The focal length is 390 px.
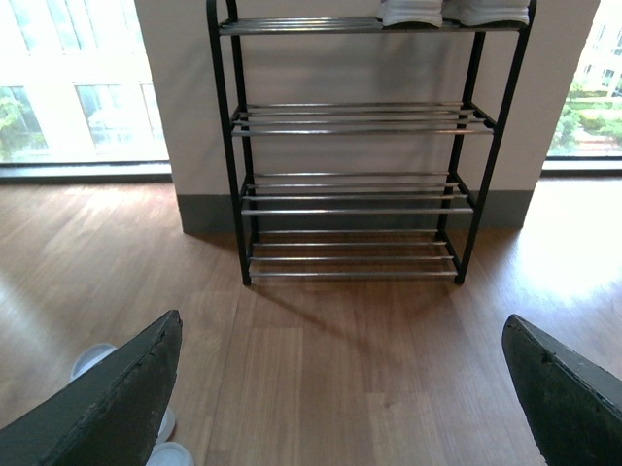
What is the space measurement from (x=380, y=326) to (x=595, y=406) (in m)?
0.731

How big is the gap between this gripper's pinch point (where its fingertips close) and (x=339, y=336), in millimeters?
682

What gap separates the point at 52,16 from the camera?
1.160 m

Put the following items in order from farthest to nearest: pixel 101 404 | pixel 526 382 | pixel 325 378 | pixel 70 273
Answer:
pixel 70 273 > pixel 325 378 > pixel 526 382 > pixel 101 404

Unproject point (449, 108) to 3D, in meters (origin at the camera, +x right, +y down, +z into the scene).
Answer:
(0.301, -0.282, 0.840)

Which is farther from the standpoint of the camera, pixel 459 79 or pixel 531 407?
pixel 459 79

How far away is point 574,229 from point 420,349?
0.700 m

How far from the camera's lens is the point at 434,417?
2.006ft

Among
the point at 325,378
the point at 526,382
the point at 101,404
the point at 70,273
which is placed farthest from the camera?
the point at 70,273

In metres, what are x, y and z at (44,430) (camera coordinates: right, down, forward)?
(-0.042, 0.030, 0.060)

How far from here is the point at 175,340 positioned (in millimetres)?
94

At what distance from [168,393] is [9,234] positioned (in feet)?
4.149

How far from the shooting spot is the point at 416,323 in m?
0.784

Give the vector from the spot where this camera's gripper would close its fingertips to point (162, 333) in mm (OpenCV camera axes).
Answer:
(-42, -1, -13)

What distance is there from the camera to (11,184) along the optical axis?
133.9 centimetres

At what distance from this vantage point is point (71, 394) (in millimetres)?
68

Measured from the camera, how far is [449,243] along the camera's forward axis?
0.979 m

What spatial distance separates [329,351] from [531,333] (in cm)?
66.6

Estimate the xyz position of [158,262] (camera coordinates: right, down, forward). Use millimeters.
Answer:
(-378, 62, 960)

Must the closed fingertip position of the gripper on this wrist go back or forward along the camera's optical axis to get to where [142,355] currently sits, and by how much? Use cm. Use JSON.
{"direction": "back", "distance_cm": 2.2}

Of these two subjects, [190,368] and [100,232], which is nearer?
[190,368]

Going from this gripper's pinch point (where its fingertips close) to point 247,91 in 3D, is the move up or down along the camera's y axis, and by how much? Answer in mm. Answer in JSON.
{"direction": "up", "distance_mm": 342}

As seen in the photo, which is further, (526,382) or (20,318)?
(20,318)

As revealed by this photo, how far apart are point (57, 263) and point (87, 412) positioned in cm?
107.0

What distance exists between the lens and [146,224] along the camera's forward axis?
3.664 feet

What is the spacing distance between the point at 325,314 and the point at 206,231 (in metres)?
0.455

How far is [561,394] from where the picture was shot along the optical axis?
7.8 cm
